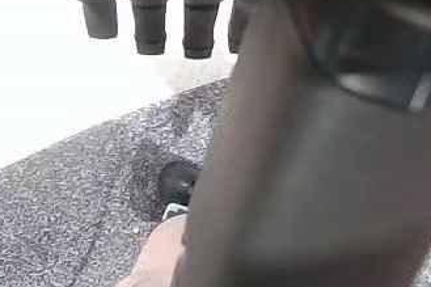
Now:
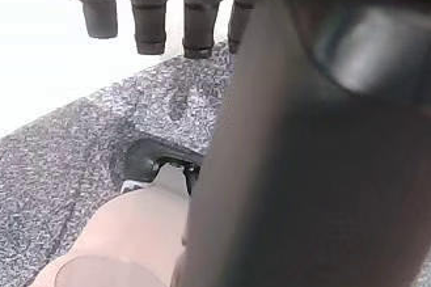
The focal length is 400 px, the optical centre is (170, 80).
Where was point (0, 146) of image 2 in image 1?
[36, 159]
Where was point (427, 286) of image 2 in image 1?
out of view
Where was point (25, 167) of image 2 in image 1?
[59, 181]
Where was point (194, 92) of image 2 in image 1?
hidden
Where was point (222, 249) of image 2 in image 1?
on the gripper
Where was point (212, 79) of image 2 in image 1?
hidden
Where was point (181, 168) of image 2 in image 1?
hidden
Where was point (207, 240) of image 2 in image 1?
on the gripper
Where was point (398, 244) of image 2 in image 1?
on the gripper
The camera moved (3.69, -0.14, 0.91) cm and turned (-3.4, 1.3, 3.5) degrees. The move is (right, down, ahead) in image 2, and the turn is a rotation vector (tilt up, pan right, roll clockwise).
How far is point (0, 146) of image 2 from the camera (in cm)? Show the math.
Match in image 1: (36, 159)
Lens distortion: small
With the camera's turn undone = (36, 159) rotated by (3.4, -1.3, -3.5) degrees = (32, 143)
Parallax in x = 32 − 0 = 32 px
Pixels from centre = 32 − 170 = -138 px
Depth = (focal length × move right − pixels from centre × move ahead) ÷ parallax = (400 × 3.69 − (-138) × 0.91) ÷ 32 = (1476 − (-125.58)) ÷ 32 = 1601.58 ÷ 32 = 50.0 cm
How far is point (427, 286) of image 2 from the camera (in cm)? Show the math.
Match in image 1: out of view, so can't triangulate
Estimated depth ≈ 50.8 cm
